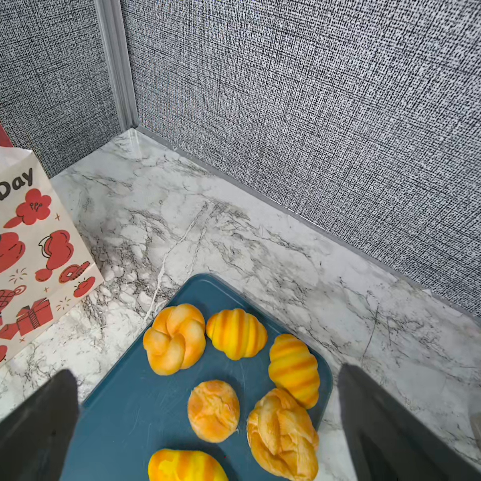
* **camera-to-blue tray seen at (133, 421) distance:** 14.3 inches.
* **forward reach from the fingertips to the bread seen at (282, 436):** 5.1 inches.
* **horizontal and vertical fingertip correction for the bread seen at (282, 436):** 3.6 inches to the right / 10.5 inches down.
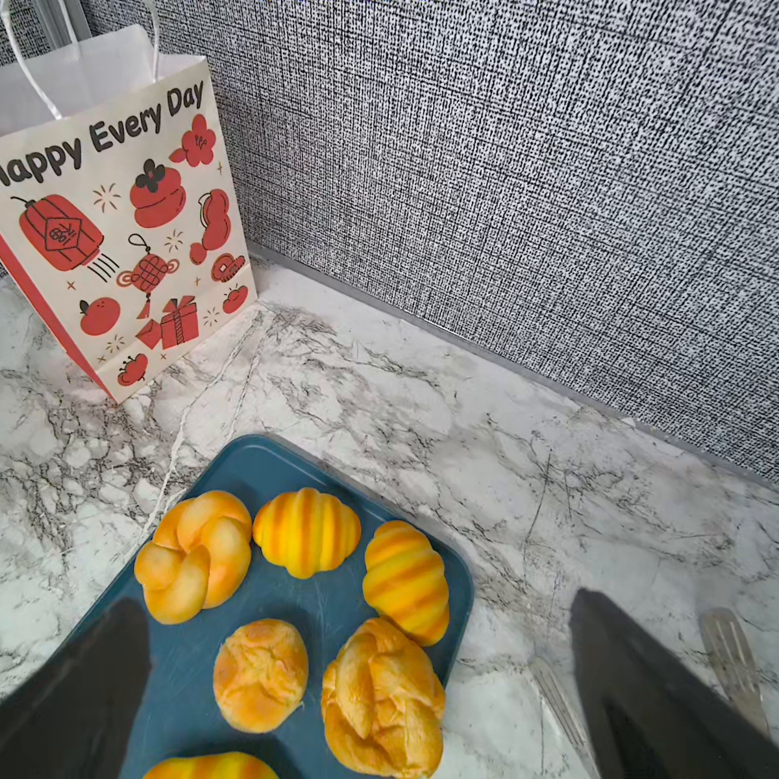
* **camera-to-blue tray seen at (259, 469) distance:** 17.3 inches.
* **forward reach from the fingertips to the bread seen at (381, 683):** 4.7 inches.
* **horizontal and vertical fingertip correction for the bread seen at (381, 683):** 0.6 inches to the right / 8.8 inches down.
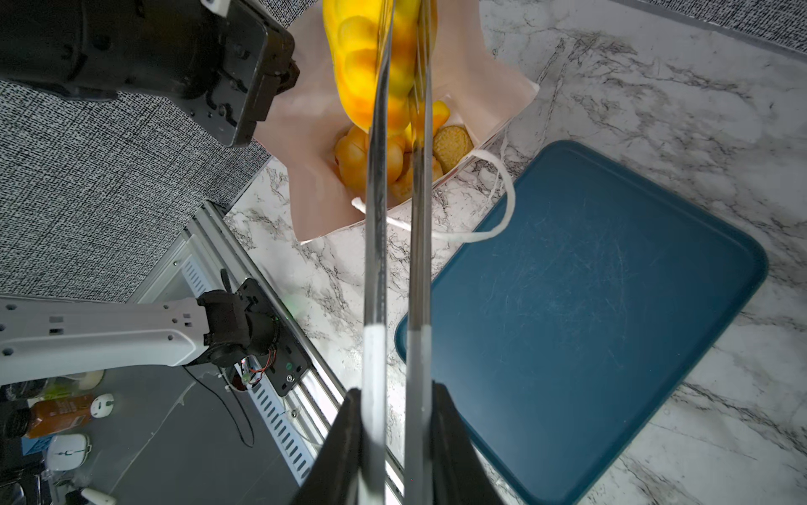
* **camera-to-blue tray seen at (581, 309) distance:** 14.0 inches.
